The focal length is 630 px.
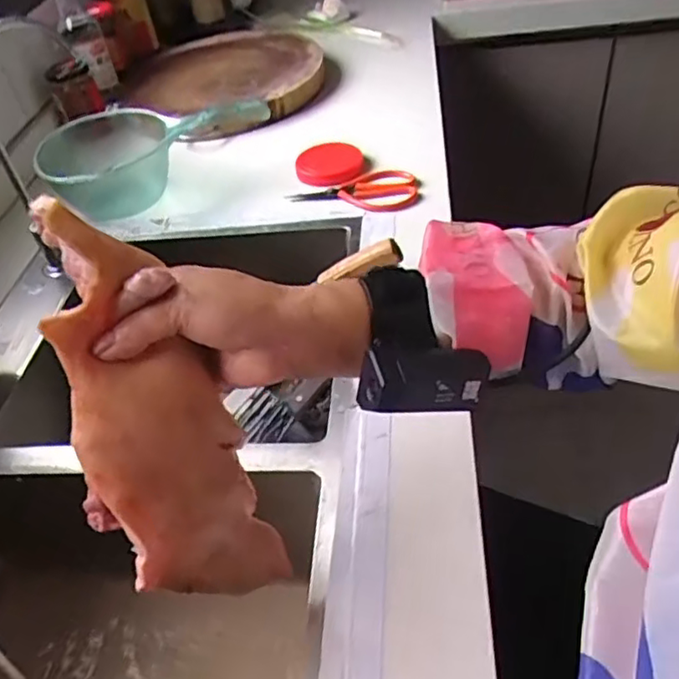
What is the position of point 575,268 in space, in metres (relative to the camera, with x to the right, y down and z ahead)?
(0.135, -0.040, 0.360)

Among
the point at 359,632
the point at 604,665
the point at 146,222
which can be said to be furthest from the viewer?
the point at 146,222

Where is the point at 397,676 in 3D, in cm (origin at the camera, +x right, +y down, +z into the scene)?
(3.5, 20.3, 37.9)

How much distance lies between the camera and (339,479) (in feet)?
1.580

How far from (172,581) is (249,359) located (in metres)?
0.142

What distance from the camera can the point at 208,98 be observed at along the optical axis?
1.059m

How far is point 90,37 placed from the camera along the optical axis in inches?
38.15

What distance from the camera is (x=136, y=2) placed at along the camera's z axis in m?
1.154

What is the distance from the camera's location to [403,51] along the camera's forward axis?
43.68 inches

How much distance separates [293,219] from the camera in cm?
75.0

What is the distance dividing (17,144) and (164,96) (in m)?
0.293

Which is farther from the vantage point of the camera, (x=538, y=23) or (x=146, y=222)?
(x=538, y=23)

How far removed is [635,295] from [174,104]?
100.1 centimetres

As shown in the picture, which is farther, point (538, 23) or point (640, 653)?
point (538, 23)

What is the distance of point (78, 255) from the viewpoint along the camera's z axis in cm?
31.8

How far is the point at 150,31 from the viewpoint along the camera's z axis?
118.1 cm

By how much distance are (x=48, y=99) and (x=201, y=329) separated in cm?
79.0

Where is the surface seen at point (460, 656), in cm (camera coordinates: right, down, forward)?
(7.4, 19.4, 38.4)

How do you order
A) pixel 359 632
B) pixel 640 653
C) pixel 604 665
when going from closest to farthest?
pixel 640 653 → pixel 604 665 → pixel 359 632

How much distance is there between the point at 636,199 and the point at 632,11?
1.009 meters

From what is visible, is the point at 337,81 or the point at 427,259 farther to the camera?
the point at 337,81

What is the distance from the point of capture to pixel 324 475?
1.587 feet

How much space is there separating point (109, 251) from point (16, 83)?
0.778m
